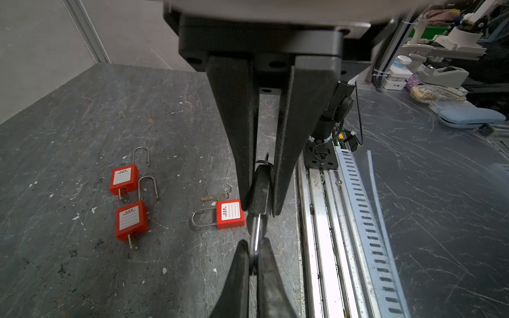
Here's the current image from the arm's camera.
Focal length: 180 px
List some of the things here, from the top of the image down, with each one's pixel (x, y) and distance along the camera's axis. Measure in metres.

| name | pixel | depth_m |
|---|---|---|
| beige plastic bag | [426, 93] | 0.561 |
| red padlock | [124, 179] | 0.325 |
| small metal key | [223, 195] | 0.332 |
| red padlock | [229, 213] | 0.293 |
| red padlock | [132, 219] | 0.279 |
| small metal key | [133, 241] | 0.277 |

